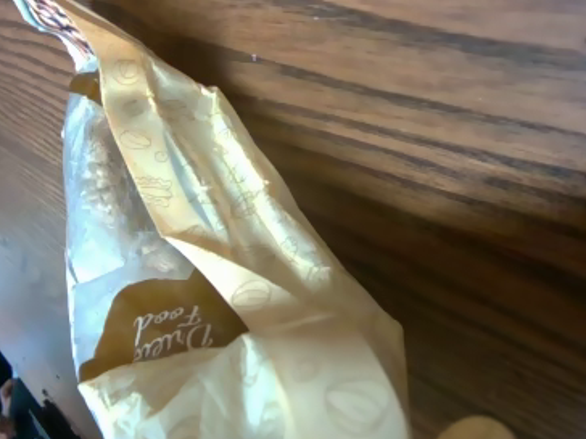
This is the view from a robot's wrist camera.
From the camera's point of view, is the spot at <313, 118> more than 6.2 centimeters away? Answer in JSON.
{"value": true}

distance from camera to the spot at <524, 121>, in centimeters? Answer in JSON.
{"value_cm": 7.4}

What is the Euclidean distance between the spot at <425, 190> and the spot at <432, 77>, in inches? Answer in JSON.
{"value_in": 0.7}

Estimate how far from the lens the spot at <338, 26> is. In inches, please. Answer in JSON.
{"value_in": 3.6}

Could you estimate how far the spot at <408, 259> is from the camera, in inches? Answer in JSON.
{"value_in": 3.9}

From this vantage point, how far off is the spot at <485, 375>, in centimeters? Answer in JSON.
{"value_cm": 9.5}

